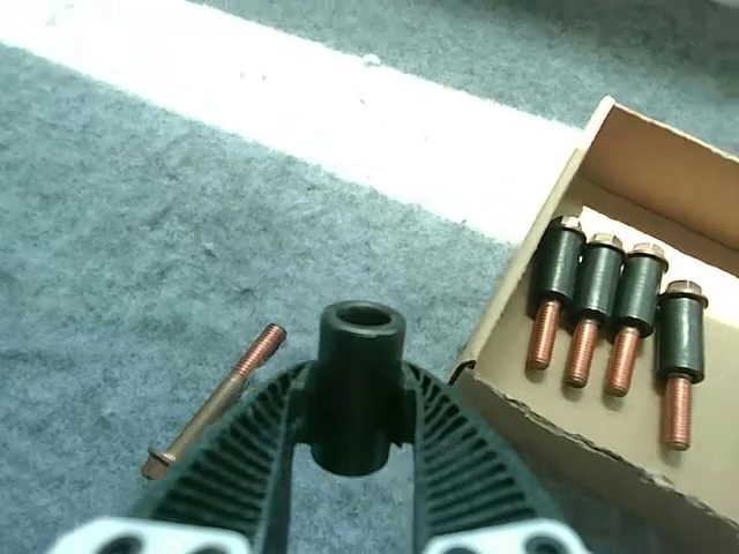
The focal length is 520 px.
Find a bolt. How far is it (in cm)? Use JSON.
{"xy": [216, 399], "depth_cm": 20.2}
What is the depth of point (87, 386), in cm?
20.9
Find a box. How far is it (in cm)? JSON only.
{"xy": [647, 151], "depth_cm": 25.1}
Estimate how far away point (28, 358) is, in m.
0.21
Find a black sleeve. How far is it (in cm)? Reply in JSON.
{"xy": [359, 382], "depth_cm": 10.9}
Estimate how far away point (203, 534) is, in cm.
6.8
